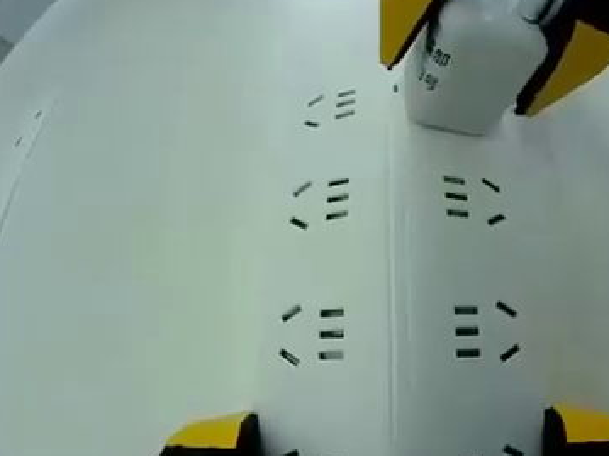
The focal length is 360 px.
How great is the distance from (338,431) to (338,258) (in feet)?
0.172

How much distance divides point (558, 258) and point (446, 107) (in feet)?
0.251

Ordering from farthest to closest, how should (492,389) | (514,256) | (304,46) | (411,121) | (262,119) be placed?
1. (304,46)
2. (262,119)
3. (411,121)
4. (514,256)
5. (492,389)

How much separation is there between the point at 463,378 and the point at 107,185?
8.45 inches

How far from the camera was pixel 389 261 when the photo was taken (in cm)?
10.6

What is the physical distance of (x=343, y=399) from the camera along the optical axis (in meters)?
0.092

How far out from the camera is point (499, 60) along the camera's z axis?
9.3 cm

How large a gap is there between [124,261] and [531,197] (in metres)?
0.197

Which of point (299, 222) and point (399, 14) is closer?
point (399, 14)

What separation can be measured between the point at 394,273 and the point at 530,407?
2.33 inches

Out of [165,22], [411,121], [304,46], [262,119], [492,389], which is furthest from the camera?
[165,22]

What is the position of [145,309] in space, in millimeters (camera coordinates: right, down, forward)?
(-77, 36, 156)

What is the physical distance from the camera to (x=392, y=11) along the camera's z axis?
9.7 centimetres

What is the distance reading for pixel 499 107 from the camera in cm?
11.2

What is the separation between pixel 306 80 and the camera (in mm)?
194

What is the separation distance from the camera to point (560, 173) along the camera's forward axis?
134mm

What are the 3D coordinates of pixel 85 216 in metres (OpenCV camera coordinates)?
(-0.139, -0.009, 0.195)

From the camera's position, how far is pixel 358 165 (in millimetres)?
127

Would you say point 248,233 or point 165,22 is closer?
point 248,233

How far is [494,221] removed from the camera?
113 millimetres

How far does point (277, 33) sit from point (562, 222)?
0.214 meters

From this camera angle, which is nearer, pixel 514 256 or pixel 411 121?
pixel 514 256

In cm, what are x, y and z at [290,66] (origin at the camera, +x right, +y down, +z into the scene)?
(-1.2, -9.7, 20.3)
